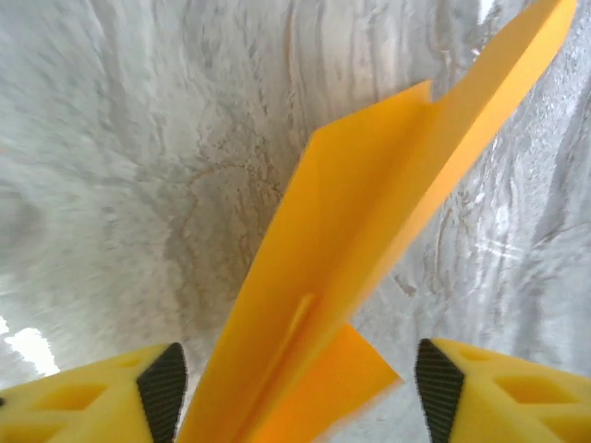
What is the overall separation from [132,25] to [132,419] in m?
0.10

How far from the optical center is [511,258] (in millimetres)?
257

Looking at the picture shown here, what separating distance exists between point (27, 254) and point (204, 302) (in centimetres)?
5.7

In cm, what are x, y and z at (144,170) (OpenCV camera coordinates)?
(-4.6, -1.6, 11.0)

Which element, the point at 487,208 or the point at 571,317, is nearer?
the point at 487,208

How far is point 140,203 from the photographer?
11.1cm

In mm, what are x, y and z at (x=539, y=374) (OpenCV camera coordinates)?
(48, 30, 70)

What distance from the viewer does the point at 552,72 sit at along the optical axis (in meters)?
0.22

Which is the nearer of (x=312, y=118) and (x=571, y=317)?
(x=312, y=118)

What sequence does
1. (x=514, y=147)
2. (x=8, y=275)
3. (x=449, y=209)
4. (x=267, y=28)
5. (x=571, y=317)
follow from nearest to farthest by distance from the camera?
1. (x=8, y=275)
2. (x=267, y=28)
3. (x=449, y=209)
4. (x=514, y=147)
5. (x=571, y=317)

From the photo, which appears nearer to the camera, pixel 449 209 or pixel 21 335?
pixel 21 335

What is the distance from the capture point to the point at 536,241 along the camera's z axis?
0.895 ft

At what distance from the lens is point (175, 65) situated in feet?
0.35

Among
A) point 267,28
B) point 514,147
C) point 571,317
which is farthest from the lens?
point 571,317

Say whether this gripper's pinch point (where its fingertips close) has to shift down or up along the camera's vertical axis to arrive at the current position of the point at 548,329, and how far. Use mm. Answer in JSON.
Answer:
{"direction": "down", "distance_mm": 66}

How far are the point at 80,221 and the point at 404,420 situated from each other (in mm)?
231

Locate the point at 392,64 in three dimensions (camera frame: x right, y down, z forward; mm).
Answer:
(40, -66, 150)

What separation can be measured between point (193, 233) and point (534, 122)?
0.22 meters

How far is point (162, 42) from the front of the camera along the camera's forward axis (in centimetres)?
10.3

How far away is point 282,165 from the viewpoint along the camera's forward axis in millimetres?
135

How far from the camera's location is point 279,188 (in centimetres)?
13.7

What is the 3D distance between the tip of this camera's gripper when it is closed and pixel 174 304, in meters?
0.06

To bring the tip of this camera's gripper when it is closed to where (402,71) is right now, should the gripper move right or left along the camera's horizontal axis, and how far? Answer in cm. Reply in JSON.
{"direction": "right", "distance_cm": 4.4}

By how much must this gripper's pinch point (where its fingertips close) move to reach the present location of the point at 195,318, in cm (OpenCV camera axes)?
(-3.8, 0.0, 3.9)

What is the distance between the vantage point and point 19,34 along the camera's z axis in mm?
86

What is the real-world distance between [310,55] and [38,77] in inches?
3.29
